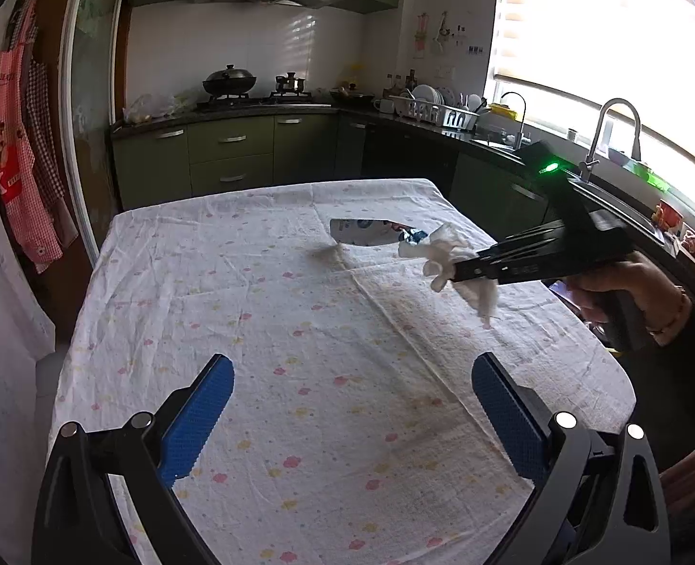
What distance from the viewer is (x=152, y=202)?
4.122 ft

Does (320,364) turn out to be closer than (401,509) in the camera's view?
No

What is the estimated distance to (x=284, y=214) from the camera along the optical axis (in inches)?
17.51

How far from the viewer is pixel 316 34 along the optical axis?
1551mm

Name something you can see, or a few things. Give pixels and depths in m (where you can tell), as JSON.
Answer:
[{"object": "bright blinded window", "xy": [616, 72]}, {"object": "white flower-print cloth", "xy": [304, 345], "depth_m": 0.249}, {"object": "wrapper", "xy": [366, 232], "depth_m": 0.344}, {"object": "wok", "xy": [230, 81], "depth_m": 1.246}, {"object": "crumpled white paper towel", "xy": [448, 259], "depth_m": 0.282}]

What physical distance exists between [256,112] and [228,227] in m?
1.25

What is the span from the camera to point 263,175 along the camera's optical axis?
152.4 cm

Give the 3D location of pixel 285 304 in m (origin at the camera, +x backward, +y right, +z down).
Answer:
(-0.287, -0.061, 0.022)

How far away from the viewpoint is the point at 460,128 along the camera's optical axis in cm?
130.6

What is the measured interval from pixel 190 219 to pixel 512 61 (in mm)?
1736

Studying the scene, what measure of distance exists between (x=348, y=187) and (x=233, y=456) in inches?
18.18

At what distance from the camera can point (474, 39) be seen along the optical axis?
1.14 m

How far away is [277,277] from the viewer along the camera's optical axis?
31.9 cm

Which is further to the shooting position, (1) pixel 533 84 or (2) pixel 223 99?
(2) pixel 223 99

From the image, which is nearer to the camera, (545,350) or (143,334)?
(143,334)

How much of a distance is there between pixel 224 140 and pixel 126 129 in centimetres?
53.9

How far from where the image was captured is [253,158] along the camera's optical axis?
1.44 m

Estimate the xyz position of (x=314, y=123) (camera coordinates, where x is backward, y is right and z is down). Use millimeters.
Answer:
(-1494, -187, -899)
